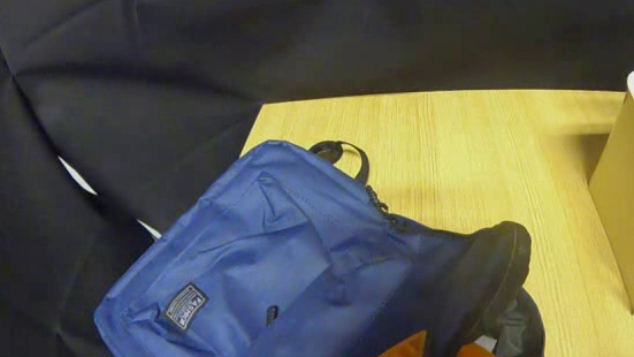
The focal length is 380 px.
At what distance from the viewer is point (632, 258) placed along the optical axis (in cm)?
28.4

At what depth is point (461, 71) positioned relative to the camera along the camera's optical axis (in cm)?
52.4

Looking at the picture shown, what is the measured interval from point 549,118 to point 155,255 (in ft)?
1.91

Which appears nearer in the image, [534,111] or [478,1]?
[478,1]

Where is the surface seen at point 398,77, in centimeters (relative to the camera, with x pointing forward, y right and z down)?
(55.9, 12.3, -18.4)

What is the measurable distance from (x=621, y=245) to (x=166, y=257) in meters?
0.47

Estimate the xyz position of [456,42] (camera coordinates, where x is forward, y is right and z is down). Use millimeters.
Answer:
(469, 187, -228)

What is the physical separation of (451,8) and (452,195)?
0.29 meters

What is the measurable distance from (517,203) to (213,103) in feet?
1.72

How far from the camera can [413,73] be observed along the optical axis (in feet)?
1.78

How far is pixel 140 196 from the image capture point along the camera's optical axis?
71.6 cm

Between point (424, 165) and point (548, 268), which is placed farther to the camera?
point (424, 165)

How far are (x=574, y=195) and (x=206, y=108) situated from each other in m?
0.61

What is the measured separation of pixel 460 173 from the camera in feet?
1.57

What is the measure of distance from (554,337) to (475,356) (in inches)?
11.56

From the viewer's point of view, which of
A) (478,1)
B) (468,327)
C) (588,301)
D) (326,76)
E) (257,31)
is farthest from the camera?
(326,76)

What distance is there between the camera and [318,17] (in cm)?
46.8

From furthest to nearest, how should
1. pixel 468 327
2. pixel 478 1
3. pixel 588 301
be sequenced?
pixel 478 1, pixel 588 301, pixel 468 327

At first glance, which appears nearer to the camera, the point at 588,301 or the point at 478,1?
the point at 588,301

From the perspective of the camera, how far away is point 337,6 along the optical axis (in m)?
0.45

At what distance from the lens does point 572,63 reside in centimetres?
45.2

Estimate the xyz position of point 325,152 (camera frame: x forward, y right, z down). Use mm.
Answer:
(569, 12, -45)

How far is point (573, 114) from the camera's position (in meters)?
0.49
